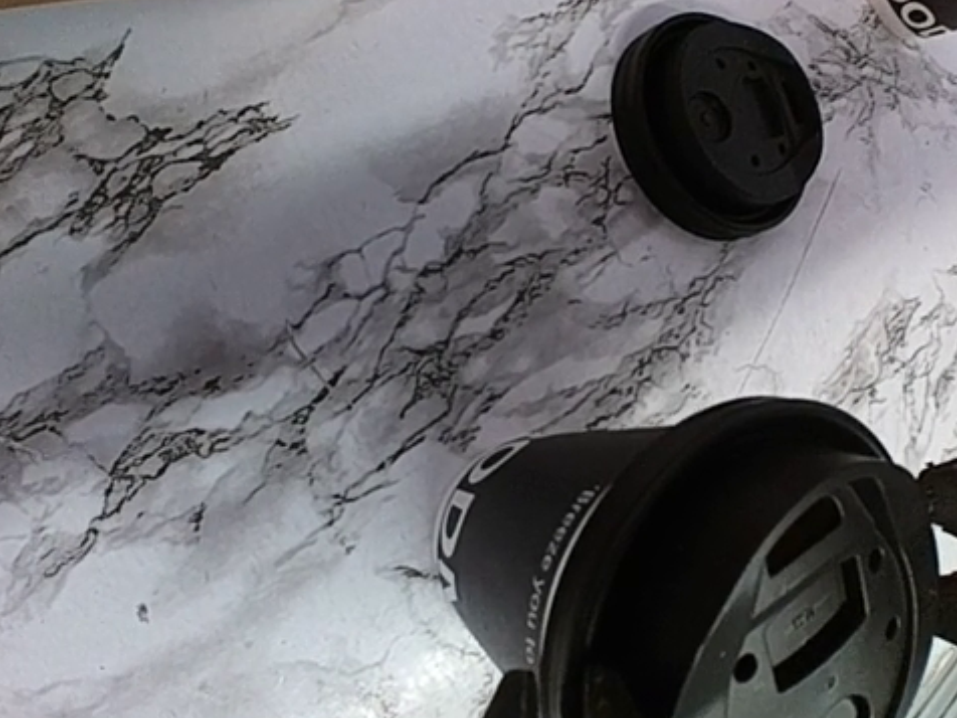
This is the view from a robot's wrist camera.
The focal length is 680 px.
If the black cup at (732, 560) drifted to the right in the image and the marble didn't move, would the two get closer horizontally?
No.
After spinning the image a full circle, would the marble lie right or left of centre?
Left.
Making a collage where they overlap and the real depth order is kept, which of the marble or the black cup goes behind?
The marble.
